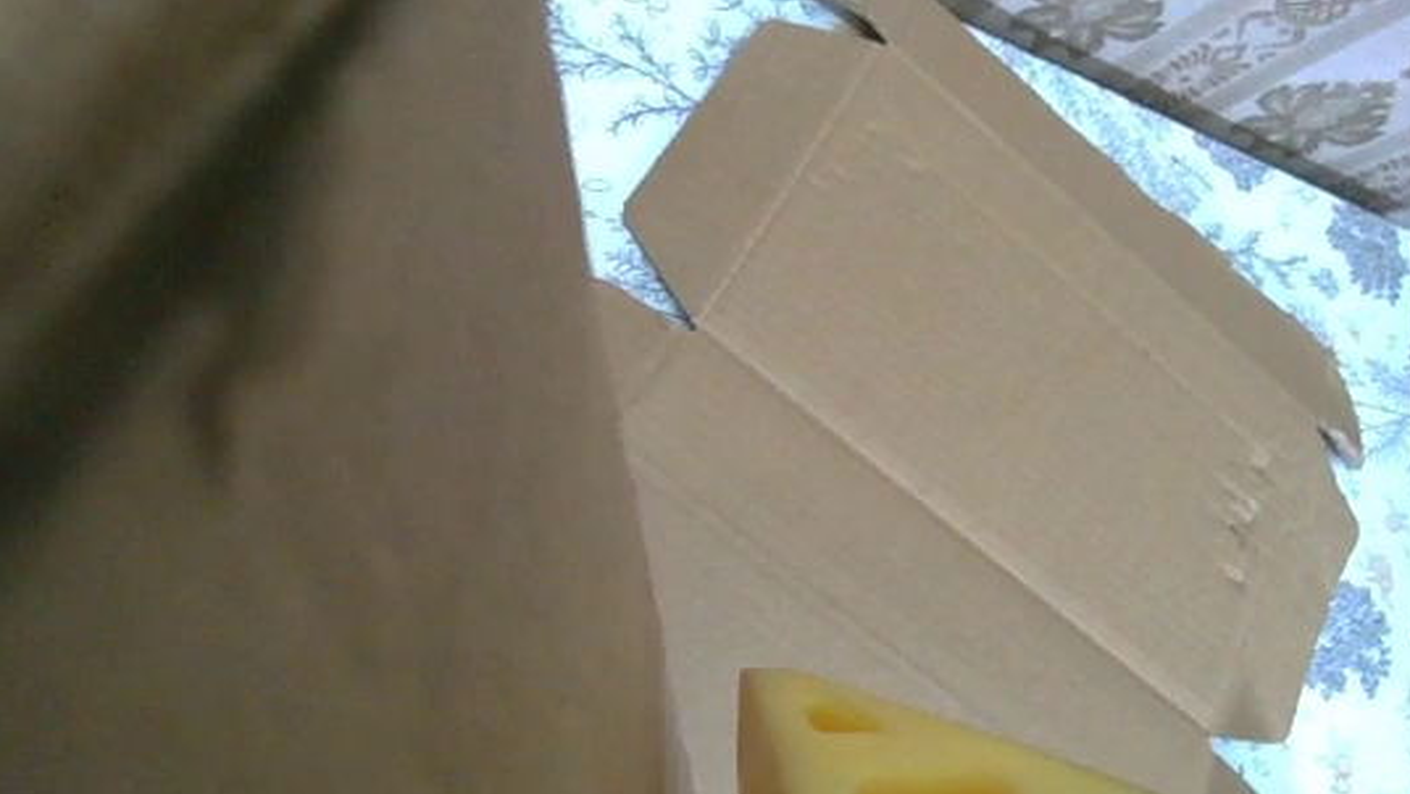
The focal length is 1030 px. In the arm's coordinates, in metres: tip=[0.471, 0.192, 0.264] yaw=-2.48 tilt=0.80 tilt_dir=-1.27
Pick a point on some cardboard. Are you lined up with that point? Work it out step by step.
Cardboard: at (977, 450)
Going straight down, the gripper lands at: (362, 676)
Gap right in the image ≈ 0.235 m
Gap up in the image ≈ 0.082 m
Image right, in the arm's axes = (cos(yaw), sin(yaw)) = (cos(-2.48), sin(-2.48)) = (-0.789, -0.614)
Image up, in the arm's axes = (-sin(yaw), cos(yaw)) = (0.614, -0.789)
Move = gap right * image right + gap up * image up = 0.235 * (-0.789, -0.614) + 0.082 * (0.614, -0.789) = (-0.135, -0.209) m
New position = tip + move = (0.471, 0.192) + (-0.135, -0.209) = (0.336, -0.017) m
Distance to move = sqrt((-0.135)^2 + (-0.209)^2) = 0.249 m
Lined up (within 0.02 m)? 0.249 >= 0.02, so no
